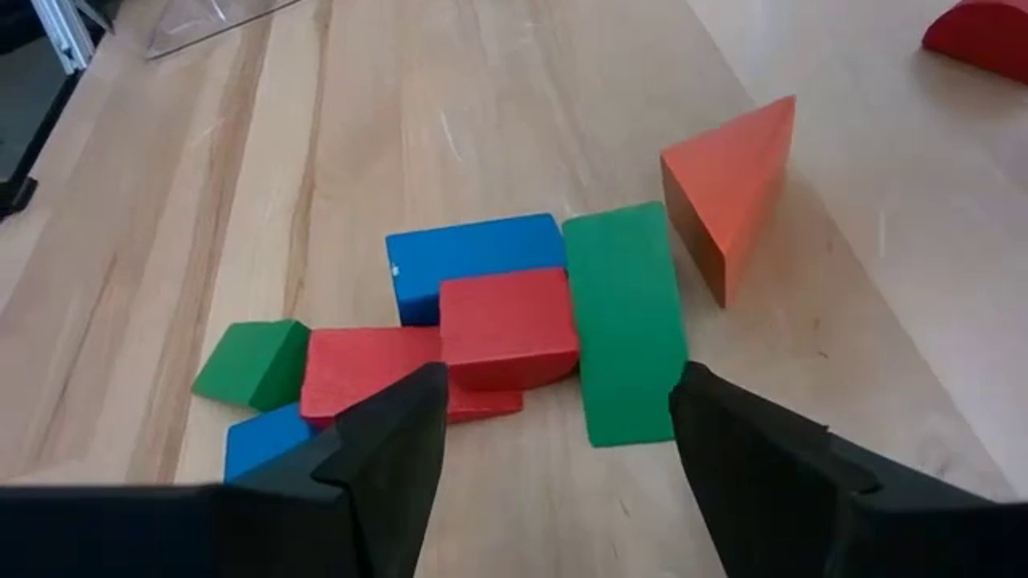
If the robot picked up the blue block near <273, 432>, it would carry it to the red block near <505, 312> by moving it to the right in the frame.
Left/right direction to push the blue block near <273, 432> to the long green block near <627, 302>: right.
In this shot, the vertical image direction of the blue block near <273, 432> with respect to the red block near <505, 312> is down.
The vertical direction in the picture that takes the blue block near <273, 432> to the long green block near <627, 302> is up.
